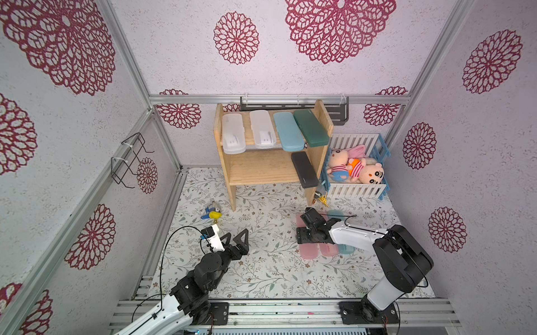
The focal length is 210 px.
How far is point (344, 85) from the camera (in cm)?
92.2
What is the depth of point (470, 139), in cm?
70.0
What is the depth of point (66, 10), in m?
0.579
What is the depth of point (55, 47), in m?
0.547
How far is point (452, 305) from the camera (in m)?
0.771
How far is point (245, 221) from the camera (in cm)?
100.7
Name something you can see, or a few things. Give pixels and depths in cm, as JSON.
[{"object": "black pencil case", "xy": [306, 174], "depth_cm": 89.0}, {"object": "teal pencil case on top", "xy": [291, 137], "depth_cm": 70.8}, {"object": "pink plush doll", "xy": [339, 167], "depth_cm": 106.0}, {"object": "orange shirt plush doll", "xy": [359, 171], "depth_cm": 105.2}, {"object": "dark green pencil case", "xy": [315, 135], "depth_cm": 72.0}, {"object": "aluminium base rail", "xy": [243, 314], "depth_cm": 76.5}]
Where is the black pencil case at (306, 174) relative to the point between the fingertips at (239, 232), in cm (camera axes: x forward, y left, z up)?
12.0, -27.2, 22.0
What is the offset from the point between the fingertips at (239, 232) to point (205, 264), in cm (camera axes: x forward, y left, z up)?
-20.3, 6.4, -4.1
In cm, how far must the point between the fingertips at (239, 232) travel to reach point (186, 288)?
25.1
